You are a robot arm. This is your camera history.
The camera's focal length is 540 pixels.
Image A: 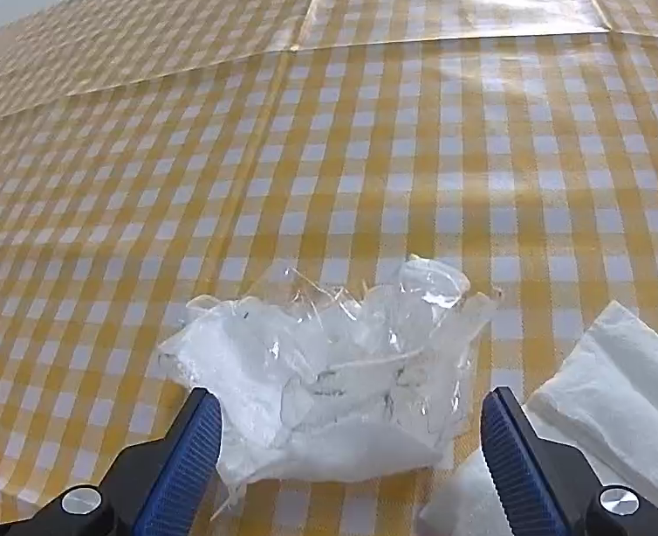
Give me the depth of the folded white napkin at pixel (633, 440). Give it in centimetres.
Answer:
about 14.1 cm
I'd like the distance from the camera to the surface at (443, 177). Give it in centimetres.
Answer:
about 22.6 cm
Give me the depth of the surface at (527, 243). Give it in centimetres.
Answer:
about 19.7 cm
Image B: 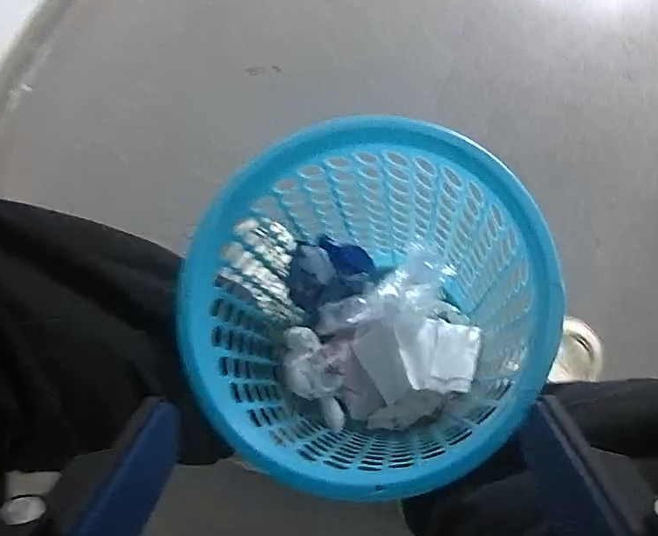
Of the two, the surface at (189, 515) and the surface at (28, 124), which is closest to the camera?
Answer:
the surface at (189, 515)
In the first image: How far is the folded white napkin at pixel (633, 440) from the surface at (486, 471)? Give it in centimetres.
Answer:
about 4.9 cm
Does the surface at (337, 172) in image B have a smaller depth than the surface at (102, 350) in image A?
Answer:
no
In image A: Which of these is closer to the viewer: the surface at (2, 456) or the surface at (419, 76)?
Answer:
the surface at (2, 456)
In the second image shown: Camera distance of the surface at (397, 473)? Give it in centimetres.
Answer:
about 32.6 cm
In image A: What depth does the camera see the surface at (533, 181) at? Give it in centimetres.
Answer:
about 21.3 cm
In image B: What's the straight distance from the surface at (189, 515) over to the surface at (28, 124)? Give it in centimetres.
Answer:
about 66.8 cm
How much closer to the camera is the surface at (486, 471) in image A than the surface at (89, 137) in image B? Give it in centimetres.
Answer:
60.1 cm
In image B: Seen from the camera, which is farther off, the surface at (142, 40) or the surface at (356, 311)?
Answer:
the surface at (142, 40)
